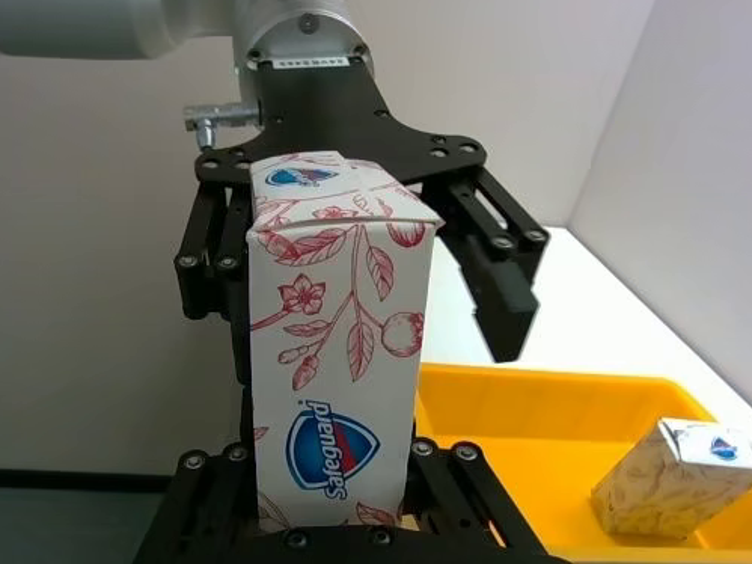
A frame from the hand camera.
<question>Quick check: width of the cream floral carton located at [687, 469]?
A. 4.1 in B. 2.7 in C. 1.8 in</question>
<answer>B. 2.7 in</answer>
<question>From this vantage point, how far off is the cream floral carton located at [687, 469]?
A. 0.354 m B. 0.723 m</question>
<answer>A. 0.354 m</answer>
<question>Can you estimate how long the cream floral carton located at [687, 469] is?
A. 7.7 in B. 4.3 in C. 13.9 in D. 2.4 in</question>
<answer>B. 4.3 in</answer>
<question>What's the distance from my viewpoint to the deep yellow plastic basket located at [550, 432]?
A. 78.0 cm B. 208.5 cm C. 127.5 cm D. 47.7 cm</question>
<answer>D. 47.7 cm</answer>
